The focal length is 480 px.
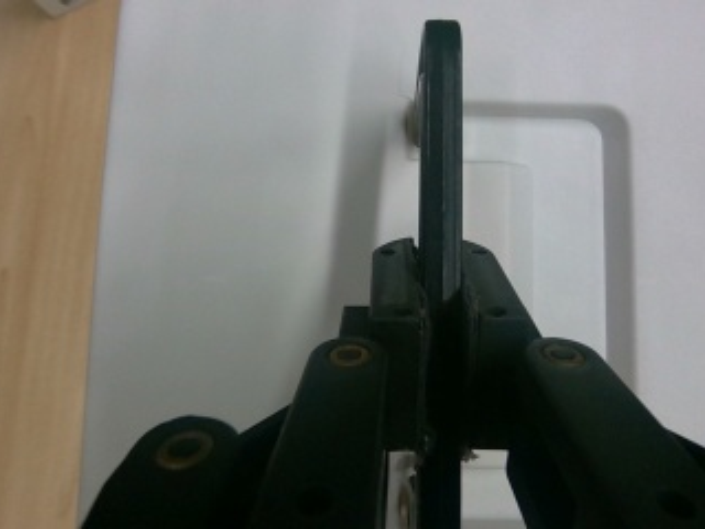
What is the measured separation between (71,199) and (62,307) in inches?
2.68

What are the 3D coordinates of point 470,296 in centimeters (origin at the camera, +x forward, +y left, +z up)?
(8.5, -2.1, -0.6)

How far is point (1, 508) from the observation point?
0.293 meters

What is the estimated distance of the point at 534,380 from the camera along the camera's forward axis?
0.068 meters

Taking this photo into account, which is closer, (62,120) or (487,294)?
(487,294)

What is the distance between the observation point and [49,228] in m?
0.312

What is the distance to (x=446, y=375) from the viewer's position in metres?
0.087

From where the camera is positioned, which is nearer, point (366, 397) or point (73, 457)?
point (366, 397)

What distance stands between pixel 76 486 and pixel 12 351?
9.0 cm

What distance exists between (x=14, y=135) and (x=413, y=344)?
1.132ft

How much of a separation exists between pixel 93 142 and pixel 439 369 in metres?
0.310

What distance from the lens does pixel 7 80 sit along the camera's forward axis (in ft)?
1.066

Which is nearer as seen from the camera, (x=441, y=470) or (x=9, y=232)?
(x=441, y=470)

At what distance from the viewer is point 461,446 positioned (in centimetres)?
8.3

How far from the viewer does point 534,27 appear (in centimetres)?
16.4

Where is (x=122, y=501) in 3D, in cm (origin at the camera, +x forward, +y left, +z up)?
(5.2, 2.4, -2.5)

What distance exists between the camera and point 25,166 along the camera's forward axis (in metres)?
0.317

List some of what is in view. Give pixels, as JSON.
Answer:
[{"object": "handle", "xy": [441, 166]}, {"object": "white lid", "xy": [247, 166]}]
